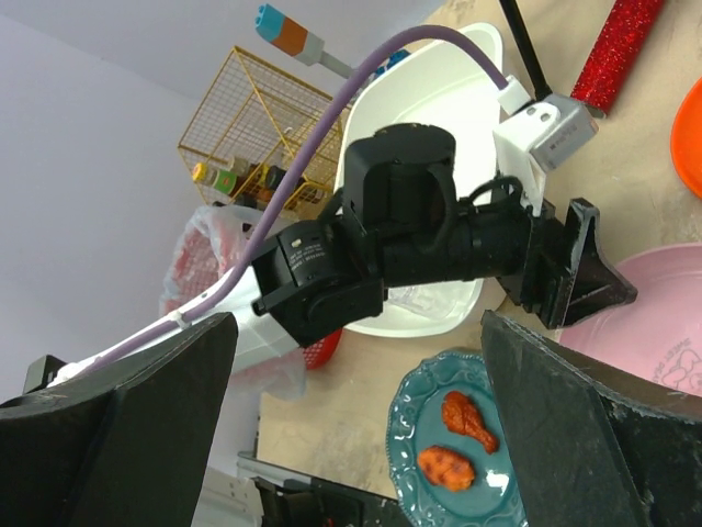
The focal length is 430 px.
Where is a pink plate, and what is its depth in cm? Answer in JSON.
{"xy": [649, 339], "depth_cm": 35.2}
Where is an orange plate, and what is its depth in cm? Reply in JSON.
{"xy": [686, 136], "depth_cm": 35.1}
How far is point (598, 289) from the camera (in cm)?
33.0
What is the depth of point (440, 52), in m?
0.531
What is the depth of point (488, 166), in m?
0.519
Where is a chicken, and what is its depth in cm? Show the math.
Location: (462, 416)
Endpoints: (455, 432), (480, 416)
Span in pixels = sqrt((480 - 455)**2 + (432 - 416)**2) = 30 px
Actual span ~ 3.0 cm
Distance = focal length * actual span / span in pixels = 430 * 3.0 / 30 = 43.0 cm
